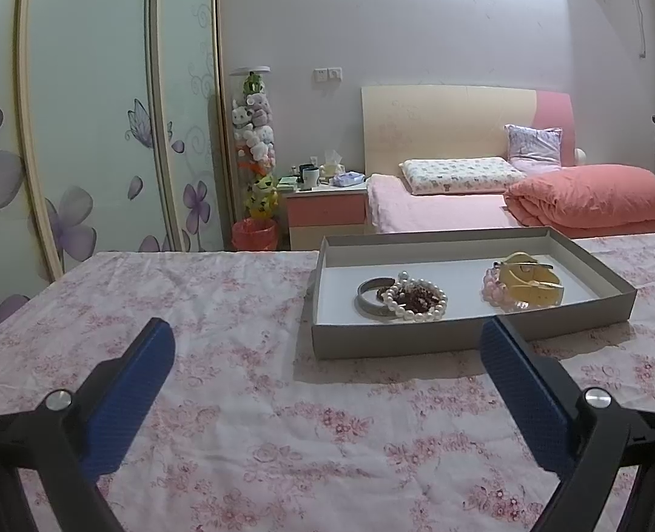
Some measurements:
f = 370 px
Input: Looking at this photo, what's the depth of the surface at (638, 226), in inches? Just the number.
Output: 41.7
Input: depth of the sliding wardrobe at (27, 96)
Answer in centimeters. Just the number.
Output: 60.6
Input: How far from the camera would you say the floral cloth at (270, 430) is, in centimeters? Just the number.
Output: 23.8
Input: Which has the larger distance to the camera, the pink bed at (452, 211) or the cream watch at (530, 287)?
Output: pink bed
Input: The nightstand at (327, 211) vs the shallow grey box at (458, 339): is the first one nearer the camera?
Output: no
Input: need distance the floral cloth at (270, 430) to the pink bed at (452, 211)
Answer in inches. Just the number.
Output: 59.5
